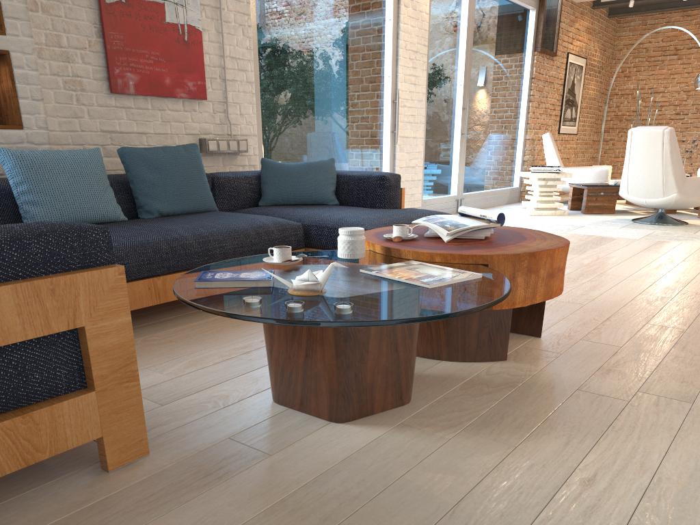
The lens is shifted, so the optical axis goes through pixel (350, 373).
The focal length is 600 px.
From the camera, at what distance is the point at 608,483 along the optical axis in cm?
153

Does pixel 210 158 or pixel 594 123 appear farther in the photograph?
pixel 594 123

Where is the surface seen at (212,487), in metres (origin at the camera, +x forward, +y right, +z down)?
(1.52, -0.35, 0.29)

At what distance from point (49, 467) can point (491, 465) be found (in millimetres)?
1196

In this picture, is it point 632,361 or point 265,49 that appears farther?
point 265,49

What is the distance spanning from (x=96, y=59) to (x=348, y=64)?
103 inches

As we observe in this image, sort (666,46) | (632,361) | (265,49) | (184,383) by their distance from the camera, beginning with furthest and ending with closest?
(666,46), (265,49), (632,361), (184,383)

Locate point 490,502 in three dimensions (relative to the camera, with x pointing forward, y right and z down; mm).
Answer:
(1456, 343, 314)

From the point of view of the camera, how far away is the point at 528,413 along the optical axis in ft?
6.34

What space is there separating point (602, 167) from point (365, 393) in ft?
28.1

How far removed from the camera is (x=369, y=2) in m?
5.53

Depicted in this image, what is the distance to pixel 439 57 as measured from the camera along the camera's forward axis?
21.8 feet

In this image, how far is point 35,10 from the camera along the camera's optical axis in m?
3.24

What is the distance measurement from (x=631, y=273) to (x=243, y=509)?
357cm

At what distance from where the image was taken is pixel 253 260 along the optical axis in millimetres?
2236

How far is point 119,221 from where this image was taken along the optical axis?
3215 millimetres

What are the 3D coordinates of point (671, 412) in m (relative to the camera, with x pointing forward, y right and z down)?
(1.94, 1.05, 0.13)

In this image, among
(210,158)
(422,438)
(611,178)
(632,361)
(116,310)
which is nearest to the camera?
(116,310)

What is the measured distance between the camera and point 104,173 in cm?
316

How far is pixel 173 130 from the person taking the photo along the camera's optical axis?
4.07 metres

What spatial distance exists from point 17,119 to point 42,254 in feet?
7.68

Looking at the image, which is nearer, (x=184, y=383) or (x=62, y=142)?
(x=184, y=383)

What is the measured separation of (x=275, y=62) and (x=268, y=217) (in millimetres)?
2077
